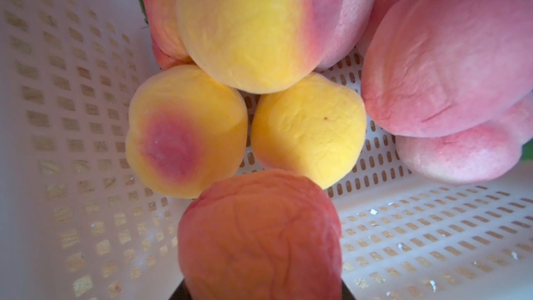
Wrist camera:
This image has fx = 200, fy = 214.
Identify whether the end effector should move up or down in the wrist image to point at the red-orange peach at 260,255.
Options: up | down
up
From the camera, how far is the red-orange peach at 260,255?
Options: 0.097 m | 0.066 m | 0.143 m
0.066 m
